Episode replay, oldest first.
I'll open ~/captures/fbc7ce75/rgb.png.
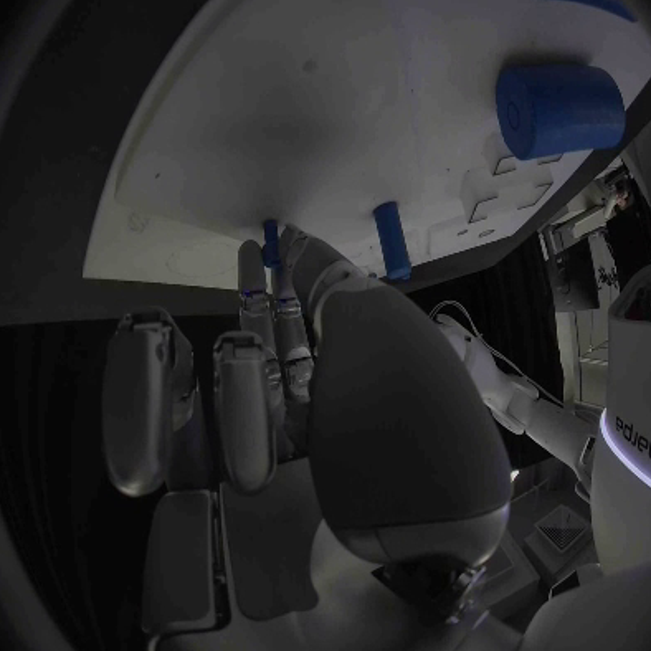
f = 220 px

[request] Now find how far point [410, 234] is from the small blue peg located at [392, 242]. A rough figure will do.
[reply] 10cm.
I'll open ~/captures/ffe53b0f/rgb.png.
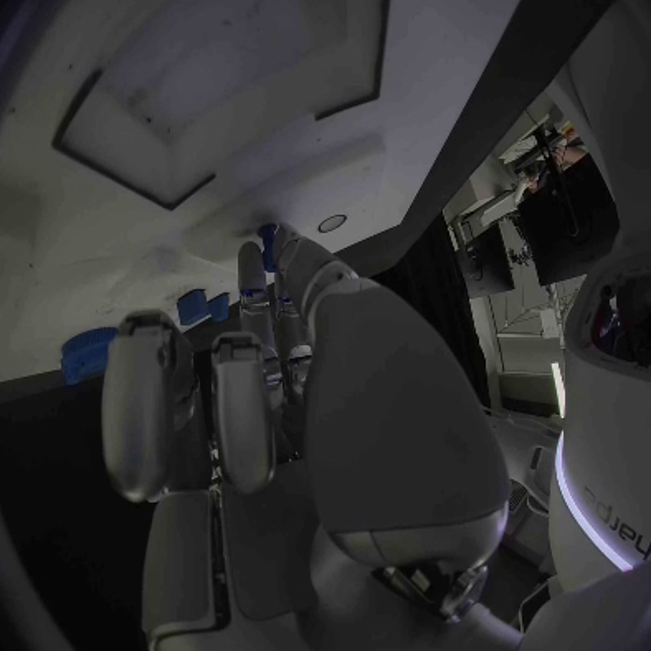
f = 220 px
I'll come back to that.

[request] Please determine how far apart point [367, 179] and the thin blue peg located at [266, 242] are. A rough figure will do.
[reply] 7cm.
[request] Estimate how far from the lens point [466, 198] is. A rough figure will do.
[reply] 116cm.
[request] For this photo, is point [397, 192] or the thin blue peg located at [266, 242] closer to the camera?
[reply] The thin blue peg located at [266, 242].
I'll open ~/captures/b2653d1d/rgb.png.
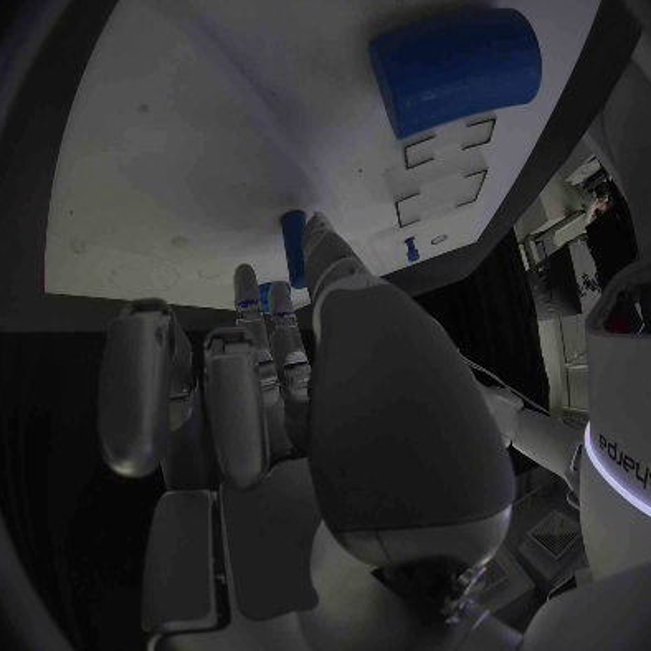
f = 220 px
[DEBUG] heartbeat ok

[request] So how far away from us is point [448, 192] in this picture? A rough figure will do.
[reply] 13cm.
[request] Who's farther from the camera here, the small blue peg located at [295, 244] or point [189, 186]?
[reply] The small blue peg located at [295, 244].
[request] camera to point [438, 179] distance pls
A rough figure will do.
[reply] 12cm.
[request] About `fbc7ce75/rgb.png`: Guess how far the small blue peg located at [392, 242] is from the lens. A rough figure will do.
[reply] 13cm.
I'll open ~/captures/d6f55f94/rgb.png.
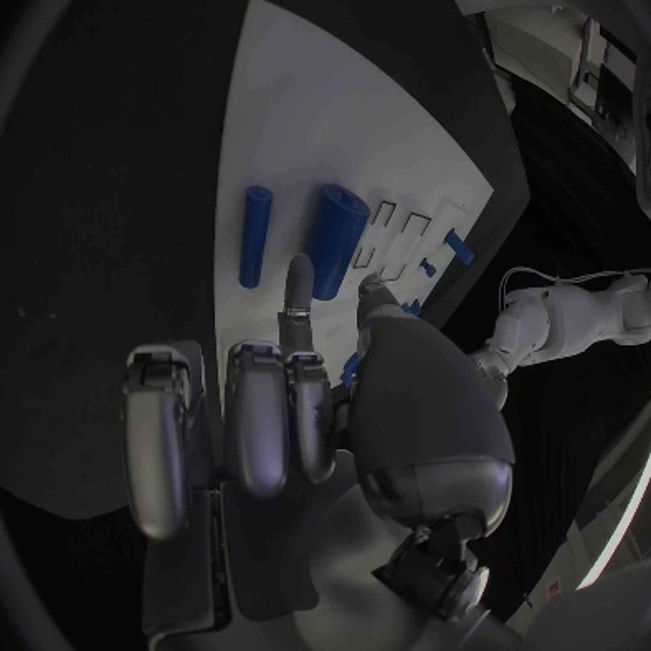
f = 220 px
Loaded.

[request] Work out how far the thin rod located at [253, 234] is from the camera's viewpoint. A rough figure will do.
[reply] 11cm.
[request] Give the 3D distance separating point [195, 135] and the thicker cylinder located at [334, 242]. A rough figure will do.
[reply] 9cm.
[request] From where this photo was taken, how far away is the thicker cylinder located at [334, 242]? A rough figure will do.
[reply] 13cm.
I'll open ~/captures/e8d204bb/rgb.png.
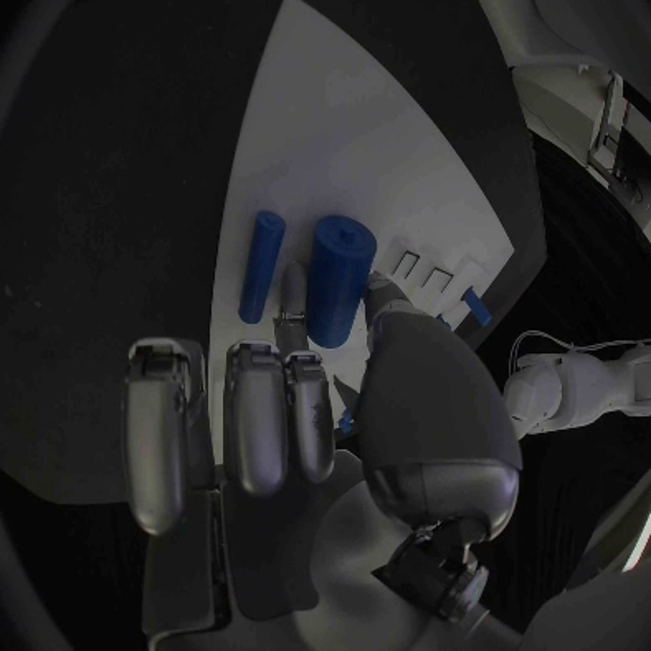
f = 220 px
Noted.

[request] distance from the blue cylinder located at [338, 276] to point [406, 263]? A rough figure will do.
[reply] 7cm.
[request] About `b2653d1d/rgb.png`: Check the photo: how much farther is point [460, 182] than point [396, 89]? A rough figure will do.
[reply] 7cm.
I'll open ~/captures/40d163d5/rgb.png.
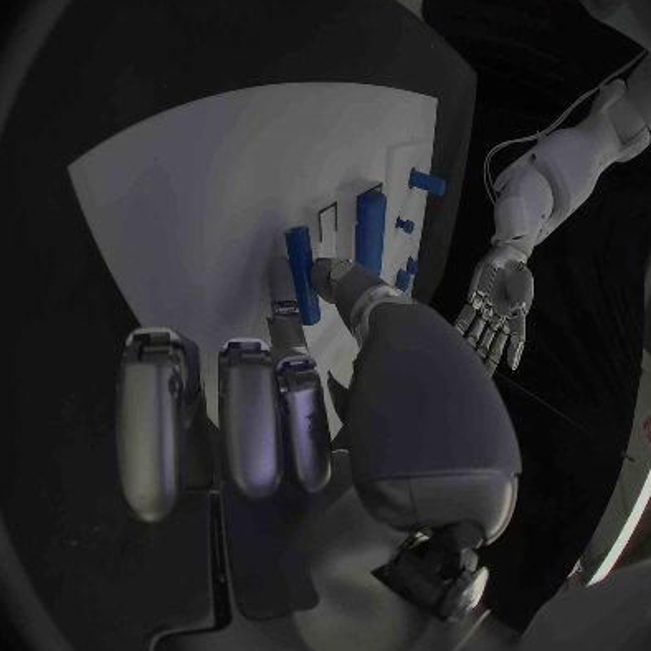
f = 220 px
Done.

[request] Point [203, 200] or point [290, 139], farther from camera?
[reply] Point [290, 139].
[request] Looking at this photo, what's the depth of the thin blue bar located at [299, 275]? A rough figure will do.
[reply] 13cm.
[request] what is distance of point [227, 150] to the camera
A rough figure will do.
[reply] 9cm.
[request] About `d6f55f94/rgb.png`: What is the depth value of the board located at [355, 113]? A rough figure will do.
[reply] 11cm.
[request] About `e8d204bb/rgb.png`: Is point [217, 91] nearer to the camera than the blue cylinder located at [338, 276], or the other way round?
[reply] Point [217, 91].
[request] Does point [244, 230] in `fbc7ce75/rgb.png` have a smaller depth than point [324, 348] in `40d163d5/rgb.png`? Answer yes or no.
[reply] Yes.
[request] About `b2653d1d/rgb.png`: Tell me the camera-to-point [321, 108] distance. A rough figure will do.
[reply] 8cm.
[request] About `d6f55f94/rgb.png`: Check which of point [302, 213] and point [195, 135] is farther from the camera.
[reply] Point [302, 213].
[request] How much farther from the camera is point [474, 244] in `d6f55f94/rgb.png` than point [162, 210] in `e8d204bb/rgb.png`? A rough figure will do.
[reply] 29cm.
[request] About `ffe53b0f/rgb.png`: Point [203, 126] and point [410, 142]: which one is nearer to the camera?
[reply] Point [203, 126].
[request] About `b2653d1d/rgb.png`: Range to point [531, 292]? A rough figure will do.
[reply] 107cm.
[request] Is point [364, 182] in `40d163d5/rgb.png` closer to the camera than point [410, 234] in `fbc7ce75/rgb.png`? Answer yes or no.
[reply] Yes.
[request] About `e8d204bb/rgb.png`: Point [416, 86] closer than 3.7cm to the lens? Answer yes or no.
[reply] No.
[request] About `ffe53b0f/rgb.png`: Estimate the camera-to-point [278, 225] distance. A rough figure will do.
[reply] 13cm.
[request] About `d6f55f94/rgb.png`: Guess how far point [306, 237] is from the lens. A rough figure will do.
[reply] 15cm.
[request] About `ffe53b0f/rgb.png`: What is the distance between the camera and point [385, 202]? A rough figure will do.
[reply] 17cm.
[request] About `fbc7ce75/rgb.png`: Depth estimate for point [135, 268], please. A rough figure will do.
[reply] 14cm.
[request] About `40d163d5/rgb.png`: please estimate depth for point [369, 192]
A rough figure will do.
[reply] 16cm.
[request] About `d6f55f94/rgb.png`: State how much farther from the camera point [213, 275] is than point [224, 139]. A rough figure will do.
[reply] 5cm.
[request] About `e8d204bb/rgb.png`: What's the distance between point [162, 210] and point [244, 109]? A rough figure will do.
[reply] 5cm.
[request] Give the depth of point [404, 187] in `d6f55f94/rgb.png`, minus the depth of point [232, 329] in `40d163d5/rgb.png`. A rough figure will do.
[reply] 4cm.
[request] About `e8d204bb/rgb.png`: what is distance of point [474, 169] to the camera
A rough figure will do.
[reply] 14cm.
